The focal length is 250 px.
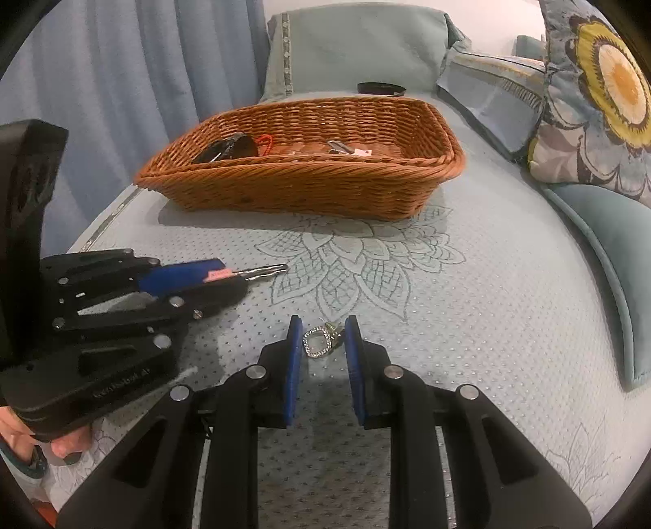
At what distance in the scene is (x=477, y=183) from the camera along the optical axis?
233 millimetres

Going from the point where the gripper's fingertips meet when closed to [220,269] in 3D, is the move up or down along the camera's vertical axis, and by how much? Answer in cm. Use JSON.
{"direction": "up", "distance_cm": 3.3}

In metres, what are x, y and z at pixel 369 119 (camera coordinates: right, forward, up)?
(0.053, 0.258, 0.171)

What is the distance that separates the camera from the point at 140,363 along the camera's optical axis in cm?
6.4

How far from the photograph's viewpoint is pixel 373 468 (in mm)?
80

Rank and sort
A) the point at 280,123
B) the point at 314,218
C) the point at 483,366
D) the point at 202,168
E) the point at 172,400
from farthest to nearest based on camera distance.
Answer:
1. the point at 280,123
2. the point at 314,218
3. the point at 202,168
4. the point at 483,366
5. the point at 172,400

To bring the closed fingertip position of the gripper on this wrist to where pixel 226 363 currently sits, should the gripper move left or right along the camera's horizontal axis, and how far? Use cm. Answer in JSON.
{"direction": "left", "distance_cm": 5.4}

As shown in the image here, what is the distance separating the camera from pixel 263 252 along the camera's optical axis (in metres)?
0.175

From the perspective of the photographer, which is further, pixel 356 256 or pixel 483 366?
pixel 356 256

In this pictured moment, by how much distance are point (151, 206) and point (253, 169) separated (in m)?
0.220

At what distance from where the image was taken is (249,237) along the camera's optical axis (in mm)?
189

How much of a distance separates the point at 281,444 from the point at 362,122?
309 mm

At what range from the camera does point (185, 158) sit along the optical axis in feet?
0.790

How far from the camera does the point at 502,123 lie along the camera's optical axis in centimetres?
32.0

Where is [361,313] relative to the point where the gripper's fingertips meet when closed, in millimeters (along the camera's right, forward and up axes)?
(19, 6, 9)

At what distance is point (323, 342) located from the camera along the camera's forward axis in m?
0.124

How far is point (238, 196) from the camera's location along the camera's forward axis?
190 millimetres

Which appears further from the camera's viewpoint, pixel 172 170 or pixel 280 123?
pixel 280 123

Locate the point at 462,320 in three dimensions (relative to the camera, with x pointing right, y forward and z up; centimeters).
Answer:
(7.9, 12.5, -3.2)

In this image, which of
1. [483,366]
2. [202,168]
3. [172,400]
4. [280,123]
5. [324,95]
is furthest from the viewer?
[324,95]

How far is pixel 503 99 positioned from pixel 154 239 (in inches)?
24.08

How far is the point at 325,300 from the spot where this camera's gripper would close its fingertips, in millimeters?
22

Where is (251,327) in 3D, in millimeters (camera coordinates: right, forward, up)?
(-42, 135, -36)

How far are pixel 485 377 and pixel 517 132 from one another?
1.340ft

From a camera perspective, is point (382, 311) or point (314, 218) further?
point (314, 218)

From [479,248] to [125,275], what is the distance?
0.786ft

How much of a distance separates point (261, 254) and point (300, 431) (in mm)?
120
